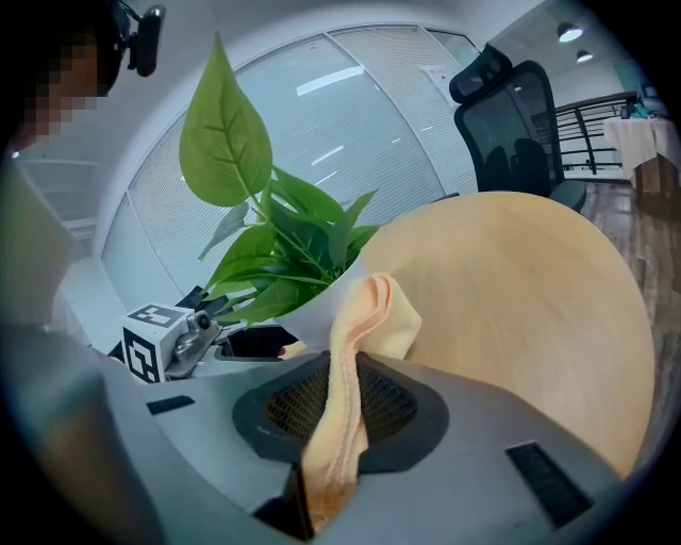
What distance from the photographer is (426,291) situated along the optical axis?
21.4cm

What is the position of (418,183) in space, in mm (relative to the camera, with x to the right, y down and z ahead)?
(546, -639, 1009)

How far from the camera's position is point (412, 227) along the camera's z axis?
485 mm

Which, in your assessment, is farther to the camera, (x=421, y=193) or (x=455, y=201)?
(x=421, y=193)

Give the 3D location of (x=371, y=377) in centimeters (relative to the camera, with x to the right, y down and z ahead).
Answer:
(1.7, 6.1, 8.3)

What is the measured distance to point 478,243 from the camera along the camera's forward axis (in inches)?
8.68

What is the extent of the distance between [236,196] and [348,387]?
16.9 centimetres

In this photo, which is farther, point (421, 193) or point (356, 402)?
point (421, 193)

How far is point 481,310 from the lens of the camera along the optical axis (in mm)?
135

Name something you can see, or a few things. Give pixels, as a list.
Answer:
- peach cloth [372, 315]

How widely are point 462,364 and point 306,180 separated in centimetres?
110.4

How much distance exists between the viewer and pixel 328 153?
2.931 ft

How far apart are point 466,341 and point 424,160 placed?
130.9 cm

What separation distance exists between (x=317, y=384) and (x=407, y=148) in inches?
53.19

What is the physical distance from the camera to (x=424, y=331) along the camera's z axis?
0.532 feet

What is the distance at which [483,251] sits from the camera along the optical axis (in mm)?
197

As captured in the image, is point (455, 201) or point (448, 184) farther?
point (448, 184)

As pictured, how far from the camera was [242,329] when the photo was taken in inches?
7.27
